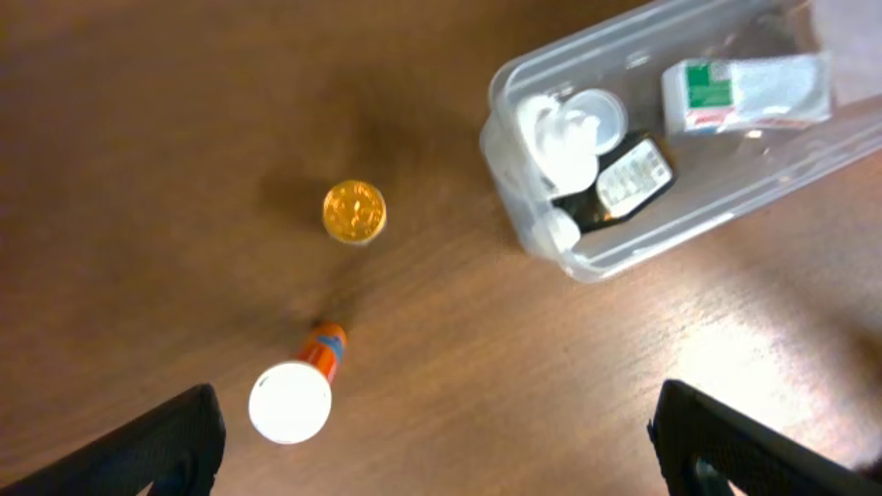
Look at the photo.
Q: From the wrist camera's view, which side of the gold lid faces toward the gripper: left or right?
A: right
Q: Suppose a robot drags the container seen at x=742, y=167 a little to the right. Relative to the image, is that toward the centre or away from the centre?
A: away from the centre
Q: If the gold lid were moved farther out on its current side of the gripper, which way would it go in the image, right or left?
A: left
